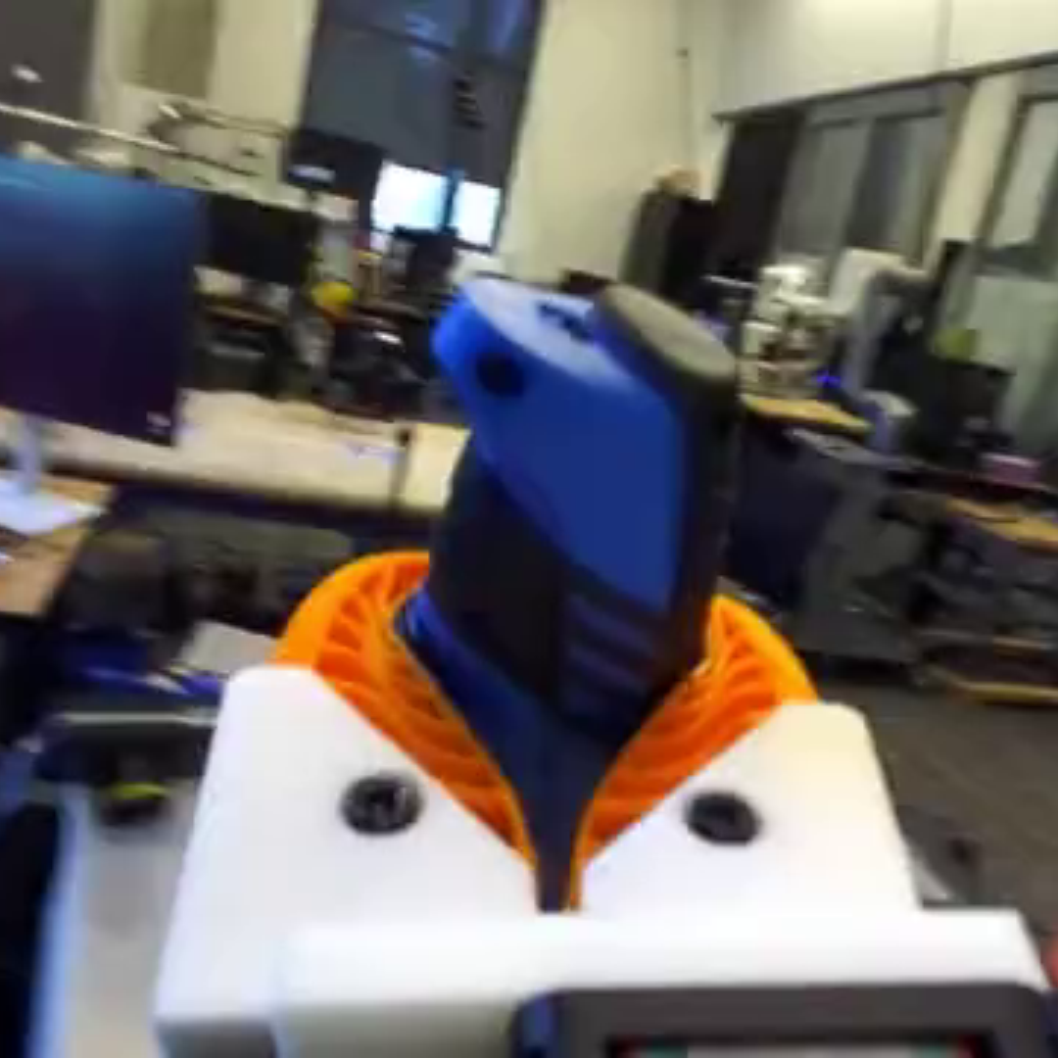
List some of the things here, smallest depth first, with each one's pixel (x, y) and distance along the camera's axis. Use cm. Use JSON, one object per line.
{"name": "black computer monitor", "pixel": [257, 239], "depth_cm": 399.7}
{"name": "black computer monitor", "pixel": [953, 401], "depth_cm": 435.6}
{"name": "black computer monitor", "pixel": [318, 160], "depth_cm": 484.9}

